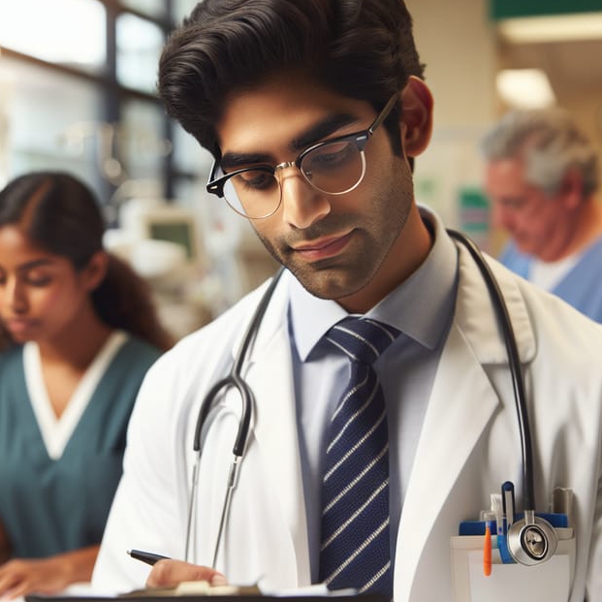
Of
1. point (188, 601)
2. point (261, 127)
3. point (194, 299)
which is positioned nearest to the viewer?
point (188, 601)

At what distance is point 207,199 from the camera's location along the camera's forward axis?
442 cm

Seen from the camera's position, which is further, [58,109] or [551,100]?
[551,100]

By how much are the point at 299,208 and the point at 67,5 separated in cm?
403

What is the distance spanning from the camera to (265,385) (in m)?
1.23

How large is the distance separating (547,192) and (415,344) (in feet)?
4.92

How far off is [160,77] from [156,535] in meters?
0.63

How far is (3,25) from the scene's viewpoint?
4173mm

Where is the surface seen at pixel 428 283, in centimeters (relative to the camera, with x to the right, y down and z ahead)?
(17, -2, 121)

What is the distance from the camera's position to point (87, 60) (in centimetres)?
487

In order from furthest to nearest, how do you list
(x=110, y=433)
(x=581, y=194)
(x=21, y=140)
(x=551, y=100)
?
(x=551, y=100) → (x=21, y=140) → (x=581, y=194) → (x=110, y=433)

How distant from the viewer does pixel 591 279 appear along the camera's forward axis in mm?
2296

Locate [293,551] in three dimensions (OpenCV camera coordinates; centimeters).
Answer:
(-1, 31, 113)

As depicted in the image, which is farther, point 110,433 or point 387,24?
point 110,433

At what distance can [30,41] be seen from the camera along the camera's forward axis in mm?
4356

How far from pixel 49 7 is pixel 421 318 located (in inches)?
154

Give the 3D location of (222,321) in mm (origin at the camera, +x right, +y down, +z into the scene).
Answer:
(-119, 31, 1365)

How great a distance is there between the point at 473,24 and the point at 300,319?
4809 millimetres

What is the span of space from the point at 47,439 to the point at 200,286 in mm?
1993

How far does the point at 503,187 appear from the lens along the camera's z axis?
263 centimetres

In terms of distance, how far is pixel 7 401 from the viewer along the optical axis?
194 cm

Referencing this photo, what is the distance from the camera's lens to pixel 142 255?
3316 mm

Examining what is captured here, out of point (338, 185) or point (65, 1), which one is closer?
point (338, 185)
